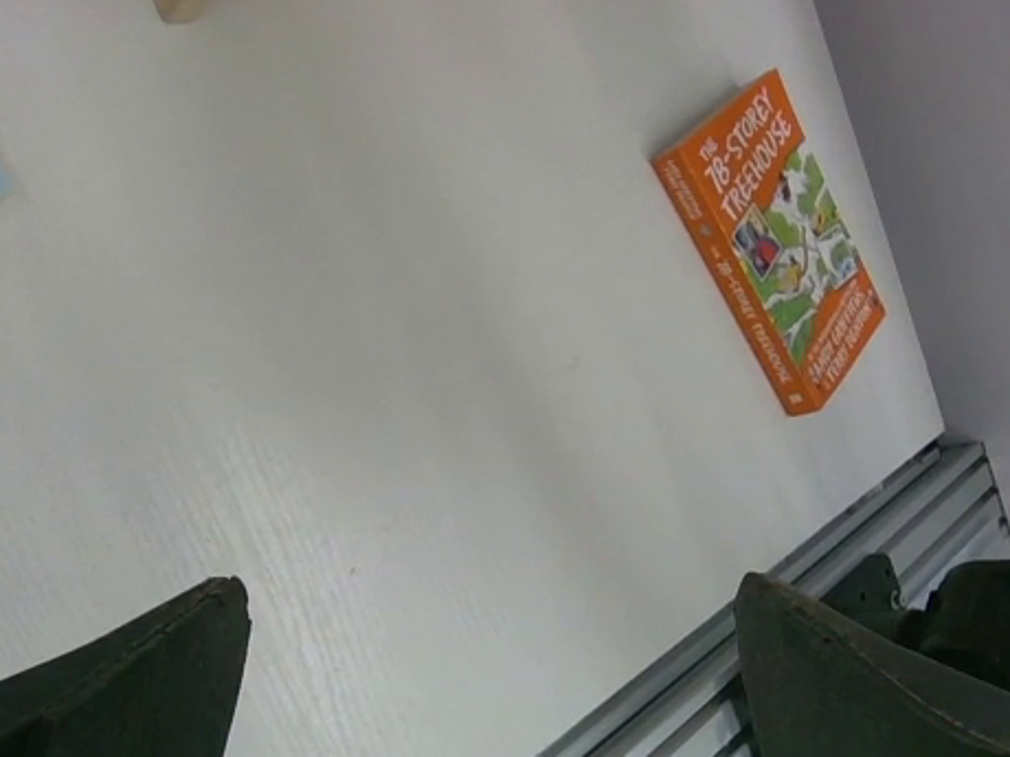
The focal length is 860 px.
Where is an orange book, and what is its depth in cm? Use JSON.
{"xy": [752, 196], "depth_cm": 55.3}
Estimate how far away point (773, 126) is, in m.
0.575
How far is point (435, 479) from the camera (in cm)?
41.2
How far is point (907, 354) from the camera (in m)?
0.699
